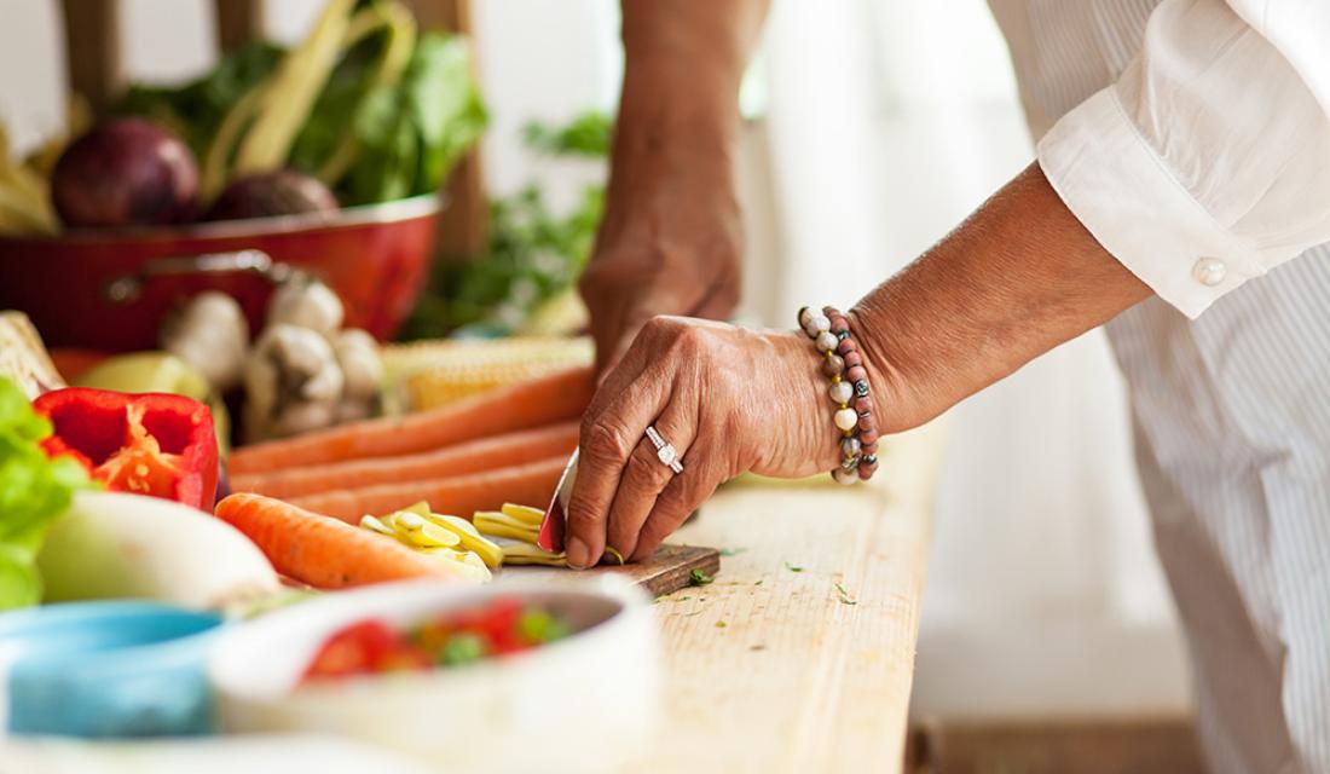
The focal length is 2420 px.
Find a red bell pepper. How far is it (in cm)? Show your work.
Pixel: (136, 442)
Edges: (32, 404), (217, 469)
Size in pixels = sqrt((217 - 32)^2 + (469 - 404)^2) = 196 px
Real size ≈ 7.8 cm
Depth = focal length * real size / size in pixels = 2420 * 7.8 / 196 = 96.3 cm
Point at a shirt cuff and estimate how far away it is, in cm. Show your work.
Pixel: (1143, 206)
Edges: (1060, 121), (1222, 294)
Size in pixels = sqrt((1222 - 1060)^2 + (294 - 121)^2) = 237 px
Real size ≈ 9.7 cm
Depth = focal length * real size / size in pixels = 2420 * 9.7 / 237 = 99.0 cm
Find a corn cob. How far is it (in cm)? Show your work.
Pixel: (474, 368)
Edges: (386, 377), (590, 348)
Size in pixels = sqrt((590 - 386)^2 + (377 - 348)^2) = 206 px
Real size ≈ 11.7 cm
Depth = focal length * real size / size in pixels = 2420 * 11.7 / 206 = 137.4 cm
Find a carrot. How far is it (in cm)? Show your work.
Pixel: (427, 425)
Edges: (230, 467), (593, 390)
Size in pixels = sqrt((593 - 230)^2 + (467 - 390)^2) = 371 px
Real size ≈ 19.6 cm
Depth = focal length * real size / size in pixels = 2420 * 19.6 / 371 = 127.8 cm
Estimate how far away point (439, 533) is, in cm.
102.5
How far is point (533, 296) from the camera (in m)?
1.68
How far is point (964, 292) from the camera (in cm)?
101.4
